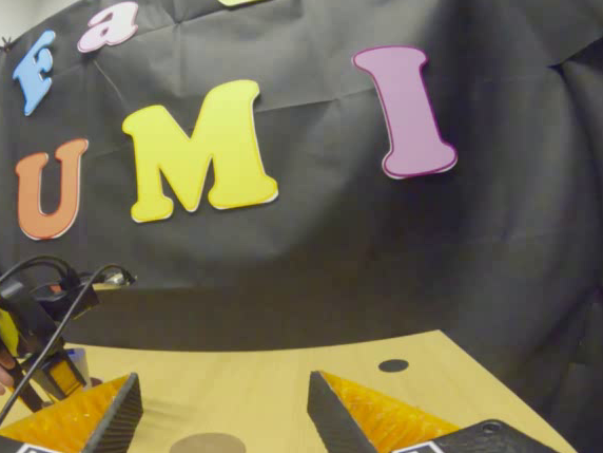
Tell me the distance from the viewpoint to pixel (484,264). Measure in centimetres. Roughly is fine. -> 60 centimetres
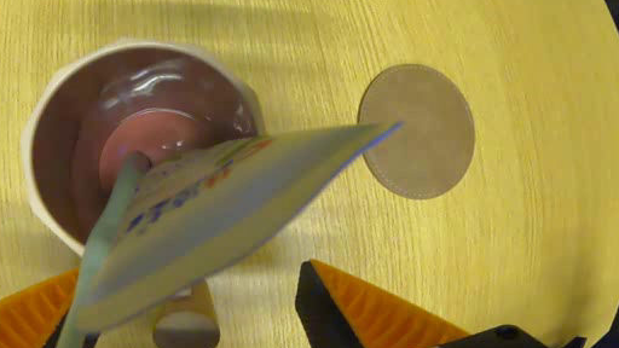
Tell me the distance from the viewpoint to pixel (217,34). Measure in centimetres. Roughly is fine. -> 21 centimetres
